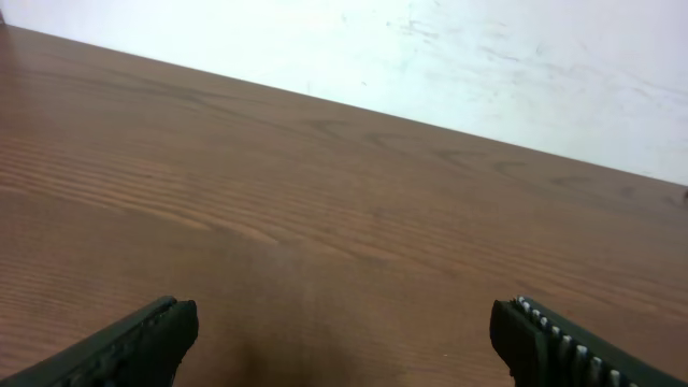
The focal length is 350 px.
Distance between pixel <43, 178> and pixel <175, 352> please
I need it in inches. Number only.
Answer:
12.7
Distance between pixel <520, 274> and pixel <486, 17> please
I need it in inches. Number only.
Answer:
14.8
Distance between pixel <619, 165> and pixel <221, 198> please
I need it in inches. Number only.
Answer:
27.7
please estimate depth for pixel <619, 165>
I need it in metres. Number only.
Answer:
0.647
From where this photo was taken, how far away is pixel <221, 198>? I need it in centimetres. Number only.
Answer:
35.0
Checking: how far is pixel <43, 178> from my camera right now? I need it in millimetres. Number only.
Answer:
315
